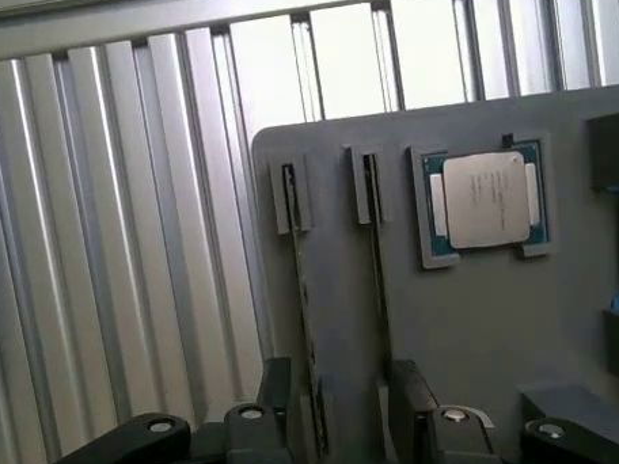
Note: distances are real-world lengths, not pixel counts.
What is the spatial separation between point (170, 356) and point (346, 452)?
0.331ft

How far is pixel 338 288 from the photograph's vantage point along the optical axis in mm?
262

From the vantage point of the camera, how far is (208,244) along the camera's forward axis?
0.267 metres

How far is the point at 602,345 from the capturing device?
266mm

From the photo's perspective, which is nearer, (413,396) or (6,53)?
(413,396)

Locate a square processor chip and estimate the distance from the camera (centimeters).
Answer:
(486,200), 24.6 centimeters

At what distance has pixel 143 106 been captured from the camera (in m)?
0.264

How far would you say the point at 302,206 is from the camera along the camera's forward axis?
0.237 m

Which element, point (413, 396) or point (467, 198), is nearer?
point (413, 396)

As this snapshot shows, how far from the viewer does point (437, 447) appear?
0.313 ft

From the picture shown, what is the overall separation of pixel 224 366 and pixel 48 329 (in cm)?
9.2

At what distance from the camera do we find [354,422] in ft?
0.874

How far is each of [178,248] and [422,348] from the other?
0.429 ft

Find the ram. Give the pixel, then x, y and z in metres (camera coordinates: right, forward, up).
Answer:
(307, 300), at (-0.001, 0.262, -0.033)

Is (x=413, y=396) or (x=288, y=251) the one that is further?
(x=288, y=251)

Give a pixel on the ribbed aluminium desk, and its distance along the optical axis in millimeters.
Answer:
(106, 234), 266 millimeters

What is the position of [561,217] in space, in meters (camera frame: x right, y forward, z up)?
(0.122, 0.261, 0.007)

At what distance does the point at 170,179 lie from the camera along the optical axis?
266mm

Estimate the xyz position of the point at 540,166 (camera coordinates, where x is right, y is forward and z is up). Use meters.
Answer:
(0.107, 0.249, 0.031)

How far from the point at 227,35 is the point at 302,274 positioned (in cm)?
12.4
